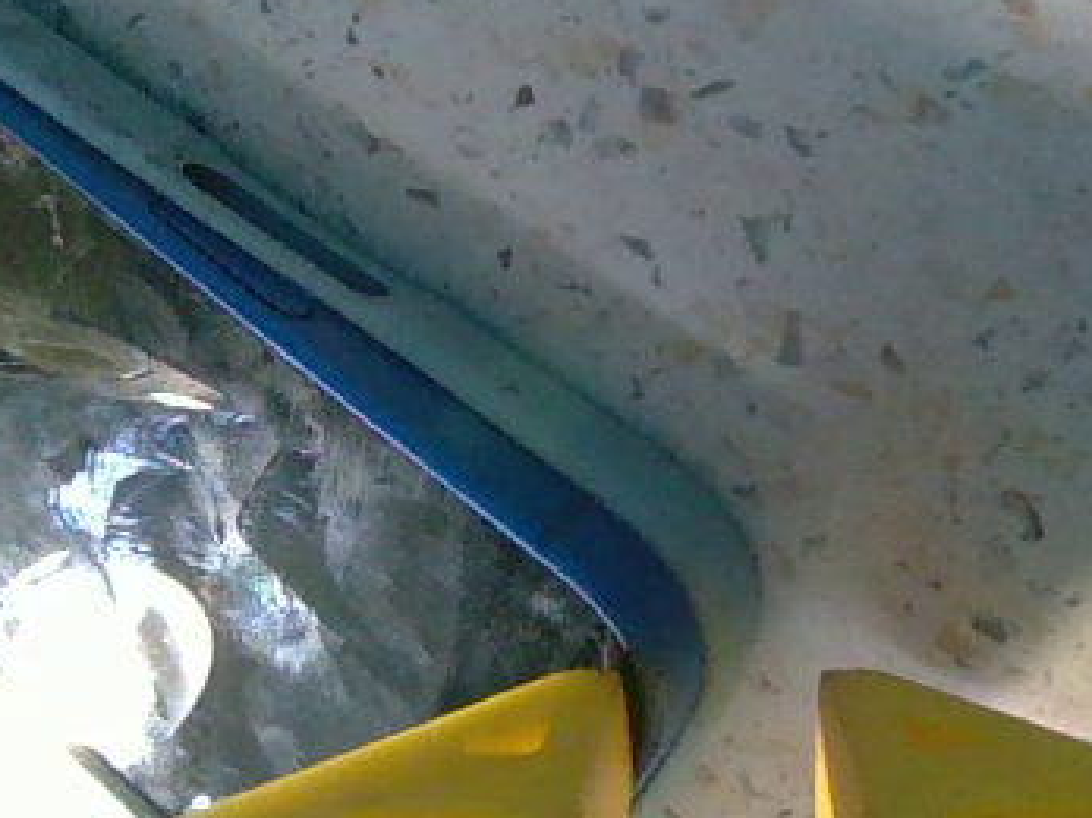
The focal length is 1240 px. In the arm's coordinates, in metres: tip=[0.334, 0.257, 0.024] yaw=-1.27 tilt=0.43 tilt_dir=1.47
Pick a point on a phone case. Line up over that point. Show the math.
Phone case: at (690, 552)
Going straight down, the gripper lands at: (766, 658)
Offset right in the picture ~ -0.005 m
Offset up in the picture ~ 0.010 m
Picture right, in the arm's axes = (cos(yaw), sin(yaw)) = (cos(-1.27), sin(-1.27)) = (0.296, -0.955)
Picture up, in the arm's axes = (-sin(yaw), cos(yaw)) = (0.955, 0.296)
Move = offset right * picture right + offset up * picture up = -0.005 * (0.296, -0.955) + 0.010 * (0.955, 0.296) = (0.008, 0.008) m
Goal = tip + move = (0.334, 0.257) + (0.008, 0.008) = (0.342, 0.265) m
Length of the move = sqrt(0.008**2 + 0.008**2) = 0.011 m
Already lined up (within 0.02 m)? 0.011 < 0.02, so yes
